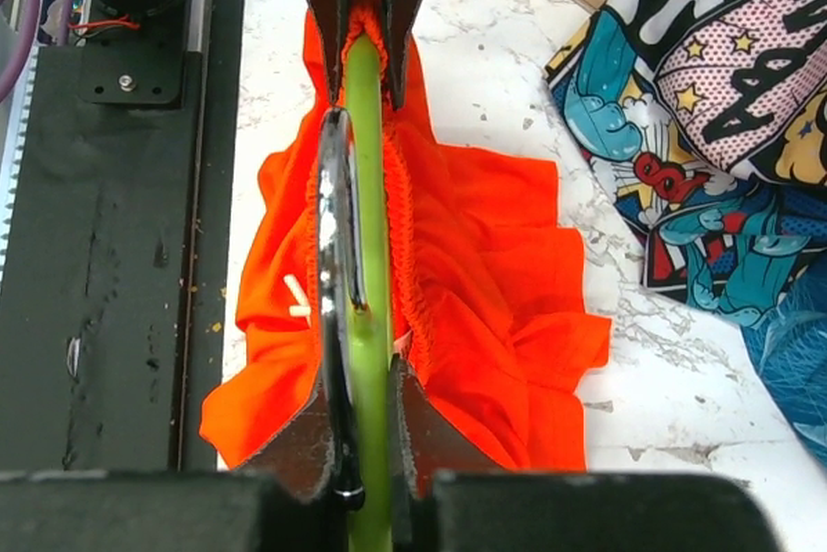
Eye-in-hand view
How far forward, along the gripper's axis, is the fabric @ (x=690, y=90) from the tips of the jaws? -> Estimated 0.257 m.
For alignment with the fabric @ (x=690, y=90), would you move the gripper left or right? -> I'd say right.
